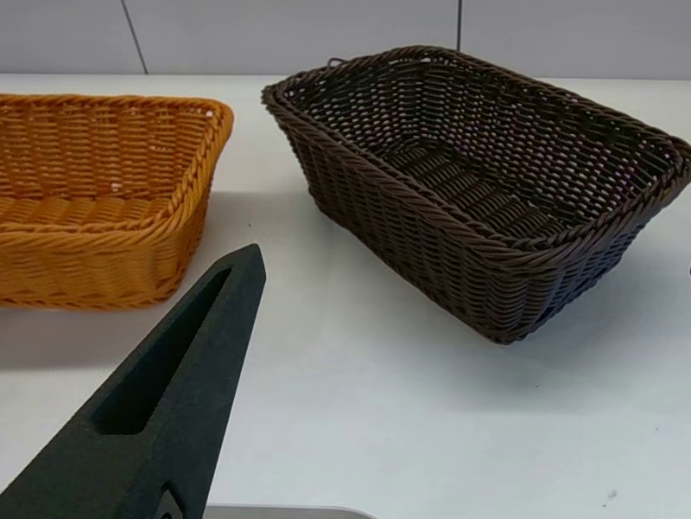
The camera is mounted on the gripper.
Q1. Which one is farther, camera-wise: point [130, 413] or point [668, 248]? Reply in plain English.
A1. Between point [130, 413] and point [668, 248], the greater distance from the camera belongs to point [668, 248].

Q2. Checking: how far is point [174, 137] from my camera right now? Reply in plain English.
A2. From the lens, point [174, 137] is about 18.4 inches away.

Q3. Which object, point [84, 470] or point [363, 143], has more distance to the camera? Reply in plain English.
A3. Looking at point [84, 470] and point [363, 143], the one further back is point [363, 143].

Q4. What's the camera depth reading for point [40, 373]? Reply in plain English.
A4. Seen from the camera, point [40, 373] lies at a depth of 13.8 inches.

Q5. For this image, determine the depth of point [616, 61]. Reply in plain English.
A5. Point [616, 61] appears at a camera distance of 25.2 inches.

Q6. I'm wondering how far point [174, 137] is from point [40, 373]. Reply in plain English.
A6. Point [40, 373] and point [174, 137] are 8.1 inches apart.

